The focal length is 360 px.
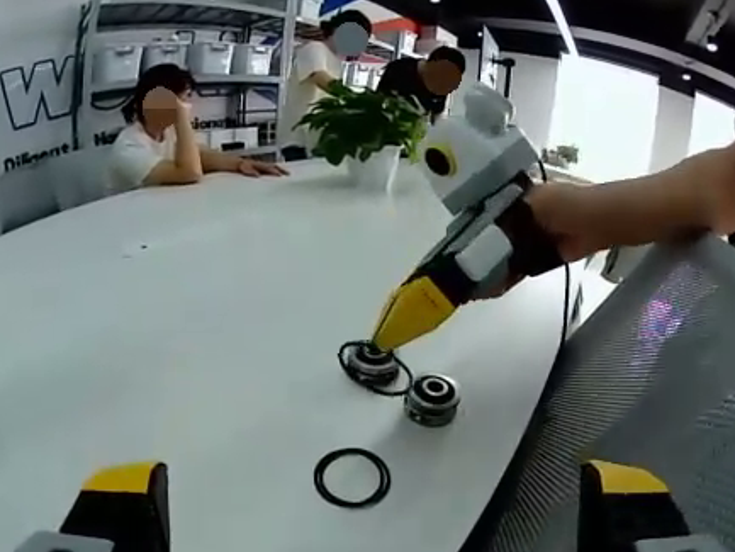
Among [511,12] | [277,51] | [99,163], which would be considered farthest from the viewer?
[511,12]

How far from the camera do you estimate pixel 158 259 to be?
47.8 cm

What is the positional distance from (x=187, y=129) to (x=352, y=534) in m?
1.17

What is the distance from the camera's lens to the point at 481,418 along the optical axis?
9.75 inches

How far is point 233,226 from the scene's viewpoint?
0.62 meters

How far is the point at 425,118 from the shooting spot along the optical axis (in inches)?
37.43

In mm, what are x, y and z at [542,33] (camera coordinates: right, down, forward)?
(2676, -3954, 4260)

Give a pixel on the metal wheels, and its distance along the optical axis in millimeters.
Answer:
(430, 396), 242 millimeters

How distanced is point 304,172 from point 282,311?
92.1 centimetres

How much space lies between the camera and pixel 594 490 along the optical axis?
7.5 centimetres

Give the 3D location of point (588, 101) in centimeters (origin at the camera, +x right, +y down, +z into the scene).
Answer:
(330.6, -277.7, 428.1)

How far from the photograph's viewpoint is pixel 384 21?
12.459 feet

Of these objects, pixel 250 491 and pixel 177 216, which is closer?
pixel 250 491

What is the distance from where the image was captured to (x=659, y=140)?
12.378 feet

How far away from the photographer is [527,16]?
363.9 centimetres

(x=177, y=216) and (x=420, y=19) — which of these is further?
(x=420, y=19)

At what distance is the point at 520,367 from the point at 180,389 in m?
0.30

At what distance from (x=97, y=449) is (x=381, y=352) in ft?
0.78
